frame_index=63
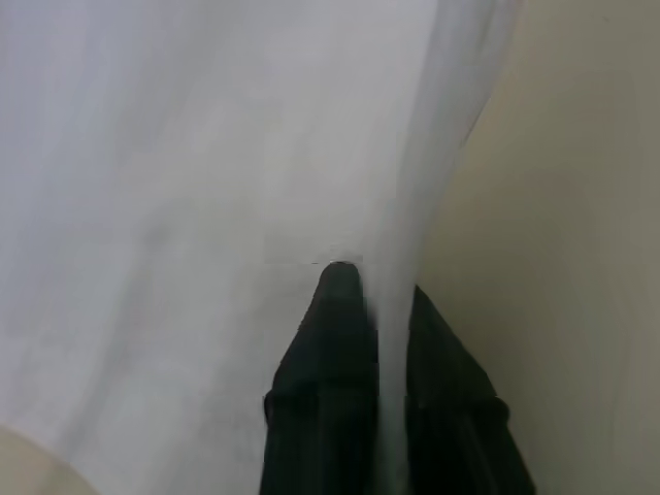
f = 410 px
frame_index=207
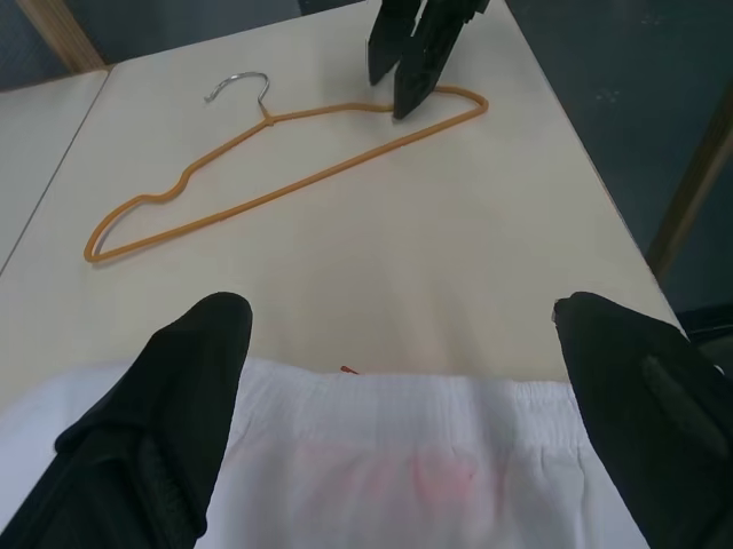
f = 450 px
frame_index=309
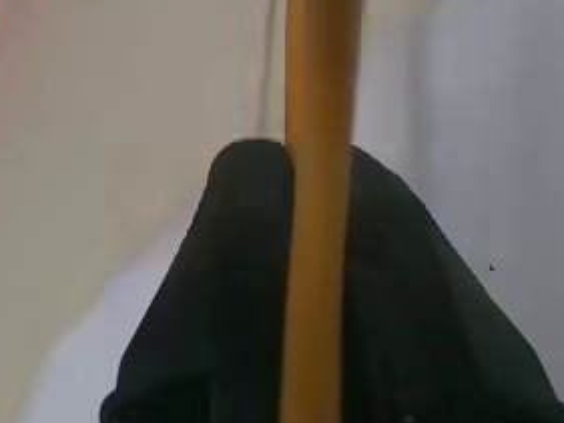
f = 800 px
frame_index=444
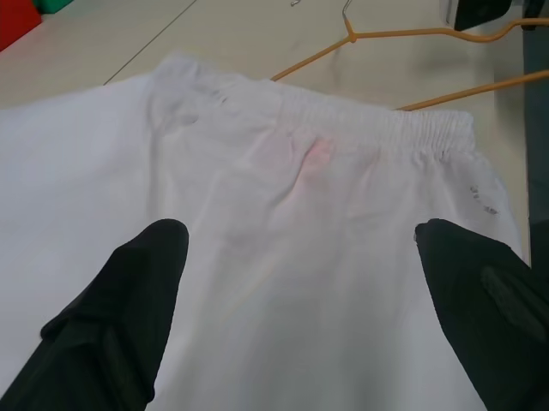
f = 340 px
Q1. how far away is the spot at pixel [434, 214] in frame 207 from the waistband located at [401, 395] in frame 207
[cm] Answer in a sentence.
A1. Measured in 3D, the distance from the waistband located at [401, 395] in frame 207 to the spot at pixel [434, 214] in frame 207 is 10.6 cm.

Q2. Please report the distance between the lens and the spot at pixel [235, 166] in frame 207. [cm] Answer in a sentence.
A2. Seen from the camera, the spot at pixel [235, 166] in frame 207 lies at a depth of 32.1 cm.

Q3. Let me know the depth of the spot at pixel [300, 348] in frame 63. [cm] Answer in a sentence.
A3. The spot at pixel [300, 348] in frame 63 sits 6.6 cm from the camera.

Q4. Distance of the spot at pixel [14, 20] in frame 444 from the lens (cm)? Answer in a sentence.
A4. The estimated depth of the spot at pixel [14, 20] in frame 444 from the camera is 46.0 cm.

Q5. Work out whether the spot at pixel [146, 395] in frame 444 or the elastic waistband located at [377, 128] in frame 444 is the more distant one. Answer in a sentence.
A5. Seen from the camera, of the spot at pixel [146, 395] in frame 444 and the elastic waistband located at [377, 128] in frame 444 the further one is the elastic waistband located at [377, 128] in frame 444.

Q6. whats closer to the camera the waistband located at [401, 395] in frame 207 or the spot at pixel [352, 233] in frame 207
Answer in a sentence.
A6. Of the two, the waistband located at [401, 395] in frame 207 and the spot at pixel [352, 233] in frame 207, the one nearest the camera is the waistband located at [401, 395] in frame 207.

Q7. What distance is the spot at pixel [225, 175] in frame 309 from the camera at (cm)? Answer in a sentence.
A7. The range from the camera to the spot at pixel [225, 175] in frame 309 is 7.6 cm.

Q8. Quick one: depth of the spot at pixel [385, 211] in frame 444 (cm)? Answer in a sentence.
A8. The z-distance from the camera to the spot at pixel [385, 211] in frame 444 is 20.6 cm.

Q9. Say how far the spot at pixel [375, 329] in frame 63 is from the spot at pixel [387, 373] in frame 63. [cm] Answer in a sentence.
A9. The spot at pixel [387, 373] in frame 63 lies at a distance from the spot at pixel [375, 329] in frame 63 of about 0.8 cm.

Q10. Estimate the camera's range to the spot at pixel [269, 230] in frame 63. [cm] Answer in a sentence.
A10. The camera is separated from the spot at pixel [269, 230] in frame 63 by 10.8 cm.

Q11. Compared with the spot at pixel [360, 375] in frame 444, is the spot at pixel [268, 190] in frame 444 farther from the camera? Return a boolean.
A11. True

